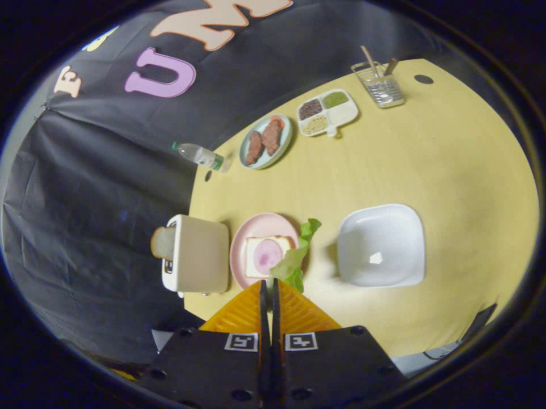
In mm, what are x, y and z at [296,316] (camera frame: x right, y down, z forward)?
(13, 73, 87)

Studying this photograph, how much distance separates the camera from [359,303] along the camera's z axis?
0.844ft

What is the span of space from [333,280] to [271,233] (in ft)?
0.624

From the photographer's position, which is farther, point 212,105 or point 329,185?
point 212,105

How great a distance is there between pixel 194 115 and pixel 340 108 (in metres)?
0.656

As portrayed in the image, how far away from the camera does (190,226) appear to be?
442mm

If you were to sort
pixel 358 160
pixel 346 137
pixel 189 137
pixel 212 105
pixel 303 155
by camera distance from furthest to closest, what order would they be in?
pixel 189 137 → pixel 212 105 → pixel 303 155 → pixel 346 137 → pixel 358 160

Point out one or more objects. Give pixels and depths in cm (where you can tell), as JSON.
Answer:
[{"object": "leafy greens", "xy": [296, 258]}, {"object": "slice", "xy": [163, 242], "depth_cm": 40.4}, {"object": "pink plate", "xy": [262, 224], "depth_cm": 44.9}, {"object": "white tray", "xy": [381, 245], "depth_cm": 26.6}, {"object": "toaster", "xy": [194, 261], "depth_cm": 41.5}, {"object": "bread", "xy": [268, 255], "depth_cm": 40.5}]

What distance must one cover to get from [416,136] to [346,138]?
16.7cm

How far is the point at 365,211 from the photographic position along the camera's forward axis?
0.977 feet

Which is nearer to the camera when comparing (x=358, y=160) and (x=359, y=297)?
(x=359, y=297)

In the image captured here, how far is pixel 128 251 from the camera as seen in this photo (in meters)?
0.733

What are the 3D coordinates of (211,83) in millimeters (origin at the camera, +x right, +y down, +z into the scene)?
(-239, -548, 550)

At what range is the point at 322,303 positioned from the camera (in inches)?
11.80

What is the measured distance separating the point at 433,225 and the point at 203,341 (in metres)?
0.339

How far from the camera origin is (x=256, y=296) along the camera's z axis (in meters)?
0.115

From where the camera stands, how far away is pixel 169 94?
561mm

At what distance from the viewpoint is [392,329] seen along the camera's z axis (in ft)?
0.638
